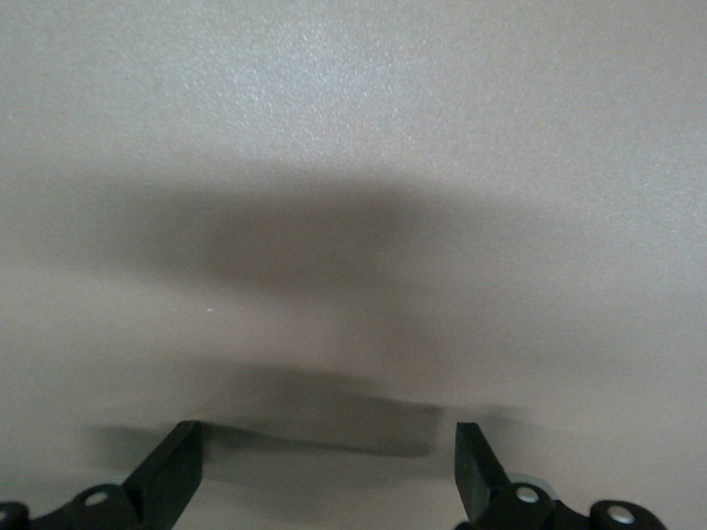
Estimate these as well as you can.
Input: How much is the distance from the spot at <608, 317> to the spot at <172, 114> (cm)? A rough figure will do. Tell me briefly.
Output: distance from the spot at <608, 317> to the spot at <172, 114> is roughly 15 centimeters
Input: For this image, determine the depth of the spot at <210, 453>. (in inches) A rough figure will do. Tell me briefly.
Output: The distance between the lens and the spot at <210, 453> is 6 inches.
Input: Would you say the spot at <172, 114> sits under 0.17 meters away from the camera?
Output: yep
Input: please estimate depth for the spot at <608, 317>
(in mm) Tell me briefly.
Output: Along the camera's viewing axis, the spot at <608, 317> is 146 millimeters out.
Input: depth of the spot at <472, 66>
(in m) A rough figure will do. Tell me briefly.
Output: The distance from the camera to the spot at <472, 66> is 0.12 meters.
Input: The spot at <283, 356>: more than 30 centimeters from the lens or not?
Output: nope
